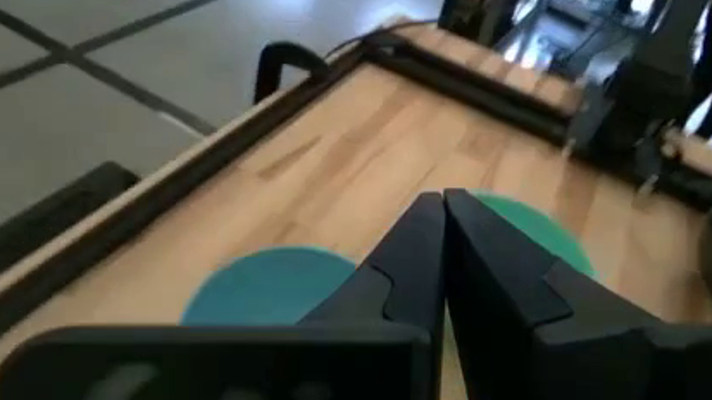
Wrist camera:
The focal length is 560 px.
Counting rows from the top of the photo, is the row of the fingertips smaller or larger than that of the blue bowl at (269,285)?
The row number is smaller for the fingertips.
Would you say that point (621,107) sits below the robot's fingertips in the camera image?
No.
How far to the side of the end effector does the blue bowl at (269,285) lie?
100 millimeters to the left or so.
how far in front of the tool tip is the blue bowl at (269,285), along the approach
253 millimeters.
